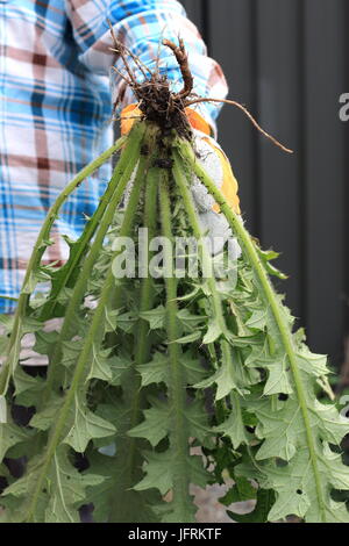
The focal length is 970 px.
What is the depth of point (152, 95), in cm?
74.3
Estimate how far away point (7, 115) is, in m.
1.107
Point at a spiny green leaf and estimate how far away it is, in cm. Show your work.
Pixel: (86, 426)
Opposite edges: (83, 397), (83, 452)
Apparent size = 452 − 397 = 55 px
Physical size ≈ 4.2 cm
Depth = focal length × physical size ÷ apparent size = 970 × 4.2 ÷ 55 = 74.1 cm
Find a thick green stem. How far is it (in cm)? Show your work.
Pixel: (269, 301)
Opposite edges: (182, 141), (325, 521)
Apparent size = √((325 − 182)² + (521 − 141)²) = 406 px
Physical size ≈ 31.4 cm
Depth = focal length × physical size ÷ apparent size = 970 × 31.4 ÷ 406 = 75.0 cm
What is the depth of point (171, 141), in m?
0.749
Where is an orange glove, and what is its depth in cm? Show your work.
Pixel: (197, 188)
Opposite edges: (136, 105), (240, 254)
Apparent size = √((240 − 136)² + (254 − 105)²) = 182 px
Physical size ≈ 15.9 cm
Depth = focal length × physical size ÷ apparent size = 970 × 15.9 ÷ 182 = 84.7 cm
